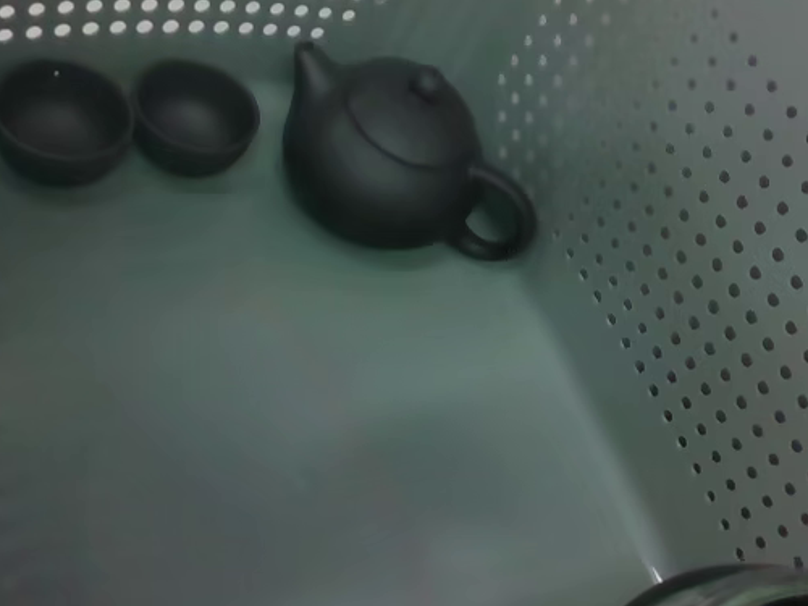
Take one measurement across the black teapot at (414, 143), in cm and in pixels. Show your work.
Real size ≈ 6.9 cm
Edge pixels: (400, 248), (425, 67)
Size in the image = √((425 − 400)² + (248 − 67)²) = 183 px
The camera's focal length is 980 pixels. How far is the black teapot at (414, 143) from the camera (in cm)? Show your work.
Distance = focal length × real size ÷ size in the image = 980 × 6.9 ÷ 183 = 37.0 cm
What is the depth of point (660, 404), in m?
0.352
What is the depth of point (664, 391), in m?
0.349
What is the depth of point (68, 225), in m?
0.355
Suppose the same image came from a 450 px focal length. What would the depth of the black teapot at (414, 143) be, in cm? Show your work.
Distance = focal length × real size ÷ size in the image = 450 × 6.9 ÷ 183 = 17.0 cm
